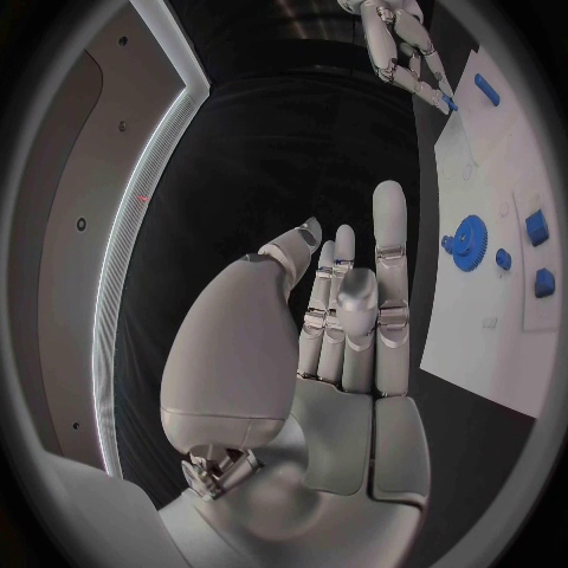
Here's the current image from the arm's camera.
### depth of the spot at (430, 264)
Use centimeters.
24.1 cm

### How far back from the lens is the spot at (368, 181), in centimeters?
52.2 cm

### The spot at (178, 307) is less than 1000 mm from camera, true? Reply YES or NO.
YES

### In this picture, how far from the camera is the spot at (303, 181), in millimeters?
597 mm

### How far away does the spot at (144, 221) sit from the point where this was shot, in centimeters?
95.5 cm

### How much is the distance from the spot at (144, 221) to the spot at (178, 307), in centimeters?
82.9 cm

